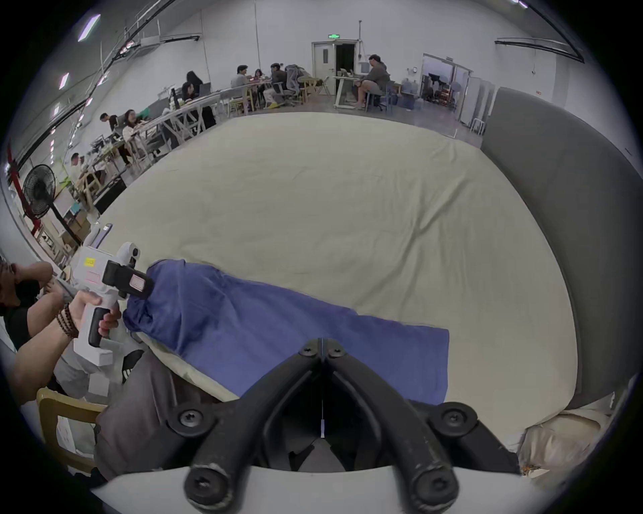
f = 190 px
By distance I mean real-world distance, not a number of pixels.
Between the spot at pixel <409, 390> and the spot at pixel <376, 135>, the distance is 38 in.
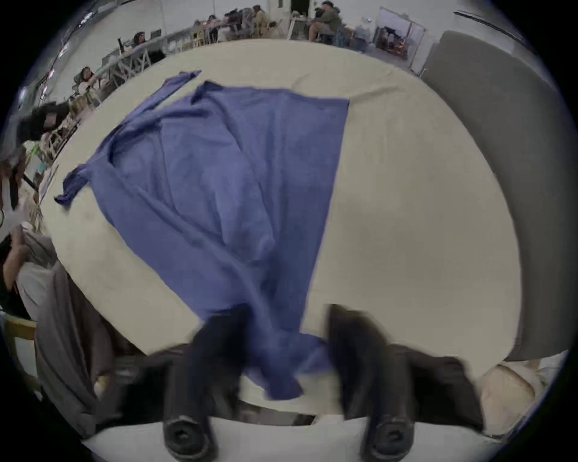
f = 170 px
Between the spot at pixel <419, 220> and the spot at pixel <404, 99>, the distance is 17 in.
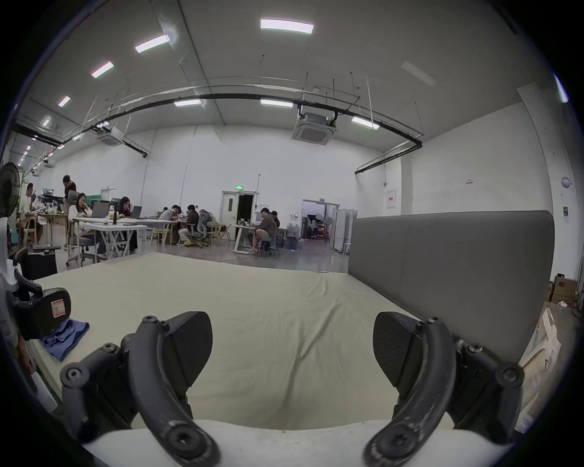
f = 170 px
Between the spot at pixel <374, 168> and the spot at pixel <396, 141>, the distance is 73 in.
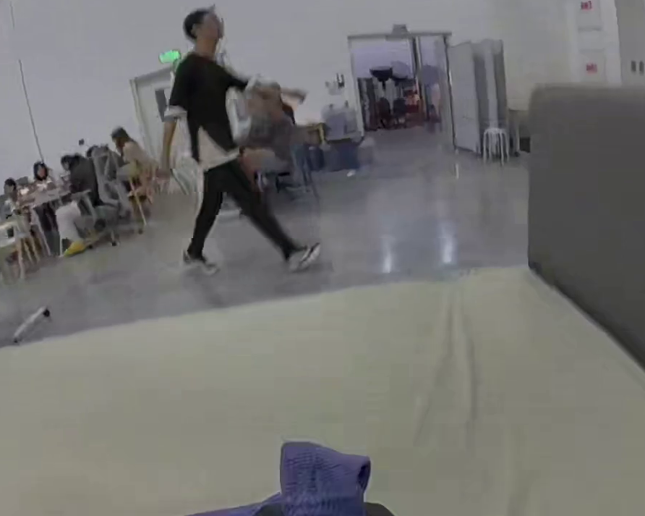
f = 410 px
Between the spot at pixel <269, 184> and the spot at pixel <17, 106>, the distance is 208 in.
